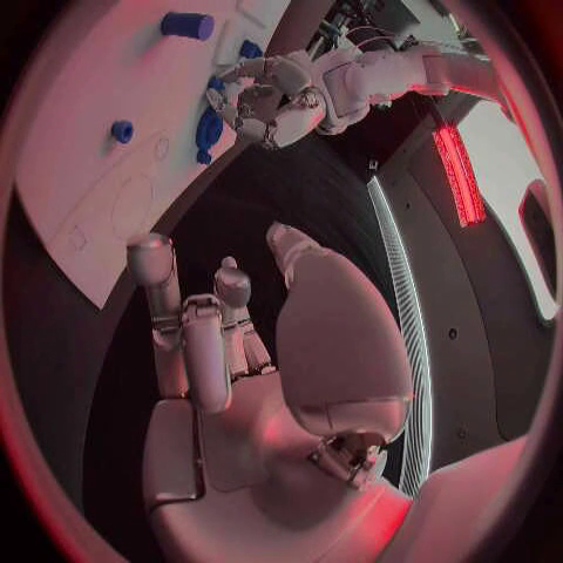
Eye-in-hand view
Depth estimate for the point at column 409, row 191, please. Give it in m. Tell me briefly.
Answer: Roughly 1.62 meters from the viewpoint.
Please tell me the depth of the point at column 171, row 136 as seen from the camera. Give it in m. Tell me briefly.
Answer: Somewhere near 0.13 meters.
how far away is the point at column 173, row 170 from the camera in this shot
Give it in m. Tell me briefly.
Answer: Around 0.17 meters.
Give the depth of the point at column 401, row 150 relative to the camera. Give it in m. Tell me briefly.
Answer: Around 1.85 meters.
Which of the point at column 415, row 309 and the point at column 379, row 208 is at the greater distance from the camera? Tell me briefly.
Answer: The farther one is the point at column 379, row 208.
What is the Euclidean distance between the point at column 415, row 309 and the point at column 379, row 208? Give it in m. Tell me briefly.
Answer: I'd say 1.52 meters.
